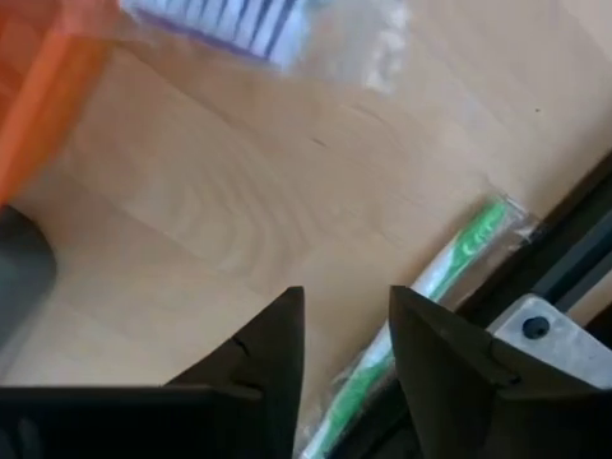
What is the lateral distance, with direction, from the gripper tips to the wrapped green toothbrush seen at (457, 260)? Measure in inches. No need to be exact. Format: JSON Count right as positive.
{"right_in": 2}
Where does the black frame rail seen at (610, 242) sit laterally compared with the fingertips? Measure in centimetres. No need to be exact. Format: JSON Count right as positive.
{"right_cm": 10}
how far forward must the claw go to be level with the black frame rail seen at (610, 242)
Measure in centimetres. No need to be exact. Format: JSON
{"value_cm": 4}
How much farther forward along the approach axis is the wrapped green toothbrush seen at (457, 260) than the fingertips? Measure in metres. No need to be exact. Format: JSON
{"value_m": 0.05}
